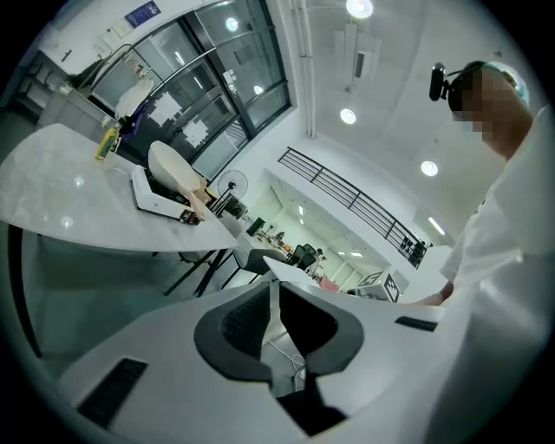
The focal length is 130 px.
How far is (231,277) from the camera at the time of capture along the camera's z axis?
4.556 feet

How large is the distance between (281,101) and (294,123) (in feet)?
2.837

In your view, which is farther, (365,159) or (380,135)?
(365,159)

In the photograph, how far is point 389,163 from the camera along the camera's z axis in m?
2.996

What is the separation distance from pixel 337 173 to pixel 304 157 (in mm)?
1267

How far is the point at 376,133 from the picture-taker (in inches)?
104.26

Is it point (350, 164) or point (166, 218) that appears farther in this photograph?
point (350, 164)

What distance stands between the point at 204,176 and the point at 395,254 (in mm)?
5827

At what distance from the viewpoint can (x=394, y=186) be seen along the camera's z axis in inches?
126.75

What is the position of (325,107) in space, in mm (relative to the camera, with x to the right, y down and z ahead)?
(1452, -3441, 3099)

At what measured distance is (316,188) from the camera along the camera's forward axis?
12.956ft

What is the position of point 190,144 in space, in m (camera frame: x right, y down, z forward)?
(-1.919, -1.676, 2.327)

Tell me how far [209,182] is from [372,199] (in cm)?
480.1

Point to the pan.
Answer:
(168,169)

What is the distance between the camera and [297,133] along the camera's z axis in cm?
426.9

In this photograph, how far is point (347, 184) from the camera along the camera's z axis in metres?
3.680

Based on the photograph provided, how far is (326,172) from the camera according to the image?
3954 mm

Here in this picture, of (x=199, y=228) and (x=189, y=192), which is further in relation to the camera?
(x=199, y=228)
